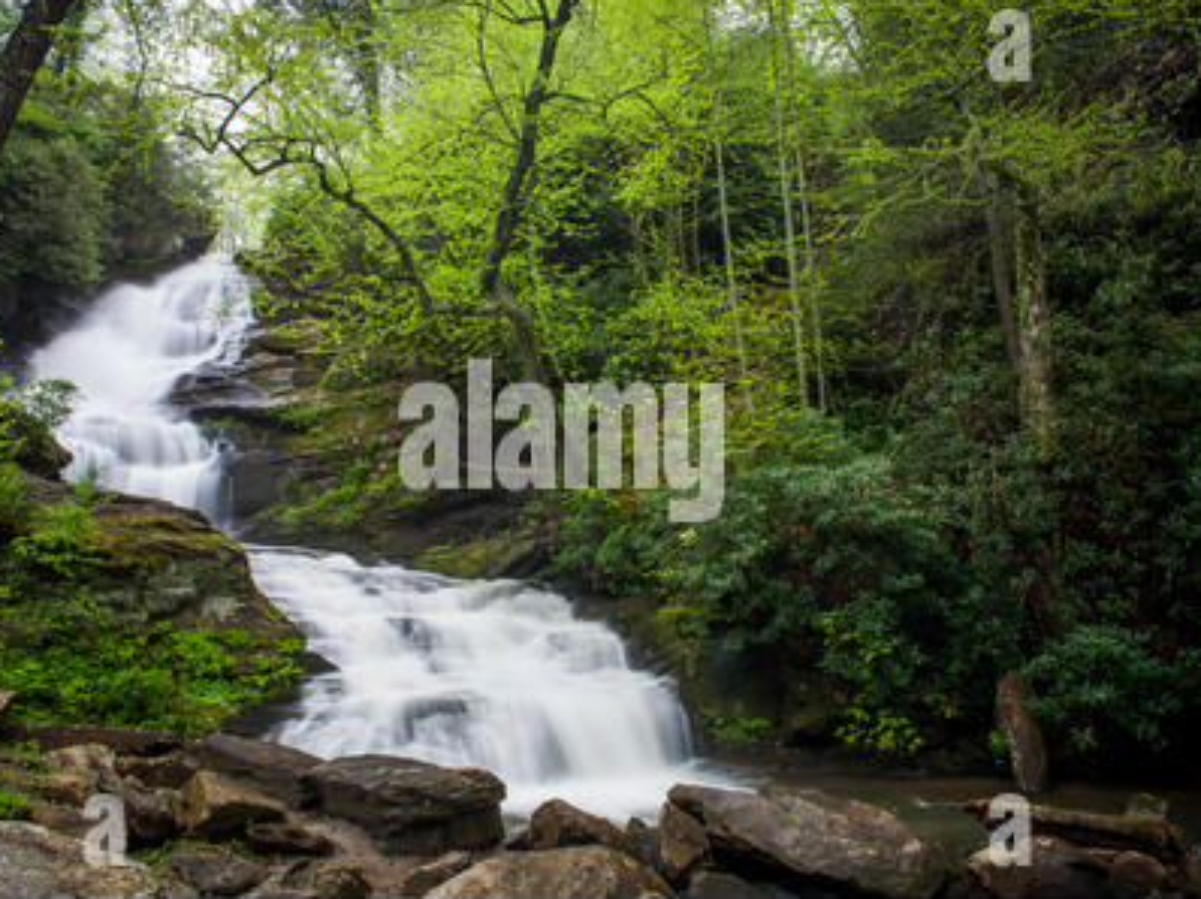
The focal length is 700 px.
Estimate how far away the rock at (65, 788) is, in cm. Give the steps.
Opposite edges: (34, 779), (91, 795)
Real size ≈ 29.3 cm
Size in the image = √((91 − 34)² + (795 − 779)²) = 59 px
Depth = focal length × real size ÷ size in the image = 700 × 29.3 ÷ 59 = 347.6 cm
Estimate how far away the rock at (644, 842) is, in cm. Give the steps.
Opposite edges: (641, 816), (647, 864)
Real size ≈ 26.8 cm
Size in the image = √((647 − 641)² + (864 − 816)²) = 48 px
Depth = focal length × real size ÷ size in the image = 700 × 26.8 ÷ 48 = 390.8 cm
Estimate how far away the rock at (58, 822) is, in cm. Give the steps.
Opposite edges: (30, 812), (87, 825)
Real size ≈ 26.7 cm
Size in the image = √((87 − 30)² + (825 − 812)²) = 58 px
Depth = focal length × real size ÷ size in the image = 700 × 26.7 ÷ 58 = 322.2 cm
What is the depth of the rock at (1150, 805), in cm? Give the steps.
Opposite edges: (1126, 803), (1169, 808)
Real size ≈ 27.5 cm
Size in the image = √((1169 − 1126)² + (808 − 803)²) = 43 px
Depth = focal length × real size ÷ size in the image = 700 × 27.5 ÷ 43 = 447.7 cm
